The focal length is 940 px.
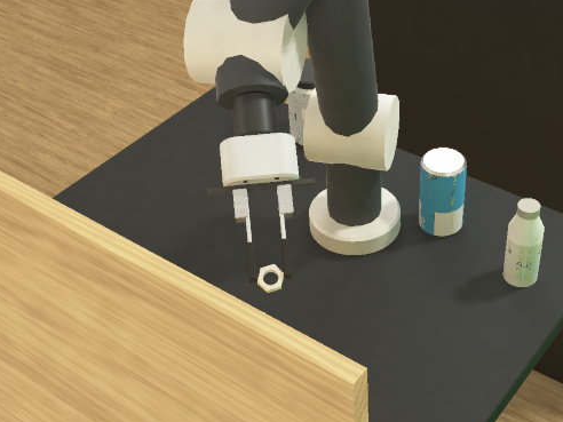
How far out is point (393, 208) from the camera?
139.3 cm

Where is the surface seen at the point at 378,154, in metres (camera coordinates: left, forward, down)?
(-0.130, 1.254, -0.075)

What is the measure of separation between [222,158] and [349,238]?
373mm

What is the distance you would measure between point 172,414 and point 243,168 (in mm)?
269

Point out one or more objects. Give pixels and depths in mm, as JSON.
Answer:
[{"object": "bottle", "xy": [524, 245], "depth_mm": 1248}, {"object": "can", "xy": [442, 191], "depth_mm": 1329}]

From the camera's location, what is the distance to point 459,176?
1318 mm

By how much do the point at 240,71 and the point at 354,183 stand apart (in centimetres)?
34.4

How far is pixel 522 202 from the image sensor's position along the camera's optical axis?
123.8 centimetres

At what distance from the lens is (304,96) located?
1.509 m

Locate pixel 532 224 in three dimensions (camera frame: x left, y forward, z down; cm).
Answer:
(-33.5, 123.5, 1.8)

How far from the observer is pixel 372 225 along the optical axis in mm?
1368

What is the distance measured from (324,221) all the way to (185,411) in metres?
0.483

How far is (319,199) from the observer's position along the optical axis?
142.2cm

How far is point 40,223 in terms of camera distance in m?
0.938

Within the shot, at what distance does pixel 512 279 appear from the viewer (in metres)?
1.298
